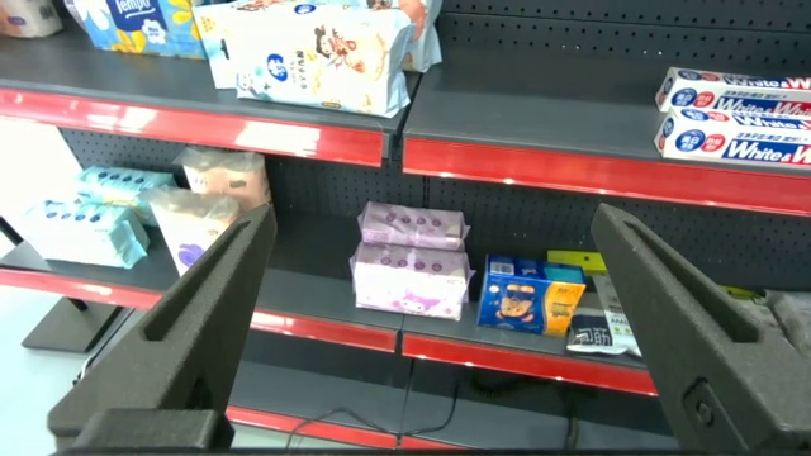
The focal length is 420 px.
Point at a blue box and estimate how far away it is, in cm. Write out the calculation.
Position in the image: (515, 291)
Edge pixels: (482, 288), (577, 303)
Size in pixels = √((577 − 482)² + (303 − 288)²) = 96 px
Real size ≈ 16.0 cm
Distance from the camera = focal length × real size / size in pixels = 420 × 16.0 / 96 = 70.0 cm
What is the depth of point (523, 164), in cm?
46.3
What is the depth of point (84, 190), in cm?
83.5
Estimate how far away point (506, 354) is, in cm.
72.5
